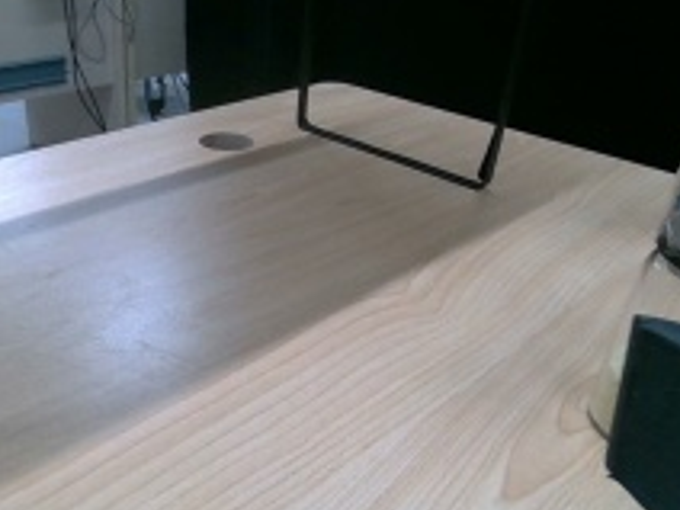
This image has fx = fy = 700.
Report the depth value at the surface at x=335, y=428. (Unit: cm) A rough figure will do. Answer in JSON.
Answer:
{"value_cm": 34}
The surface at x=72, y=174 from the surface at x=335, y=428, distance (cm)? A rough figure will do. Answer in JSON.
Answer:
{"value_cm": 38}
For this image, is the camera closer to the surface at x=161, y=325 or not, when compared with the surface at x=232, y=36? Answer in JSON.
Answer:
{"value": true}
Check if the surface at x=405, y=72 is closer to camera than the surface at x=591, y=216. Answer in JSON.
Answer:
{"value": false}
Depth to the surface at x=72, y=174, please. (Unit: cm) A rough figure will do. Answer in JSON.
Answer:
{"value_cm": 59}
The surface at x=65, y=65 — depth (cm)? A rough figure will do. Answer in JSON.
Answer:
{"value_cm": 172}
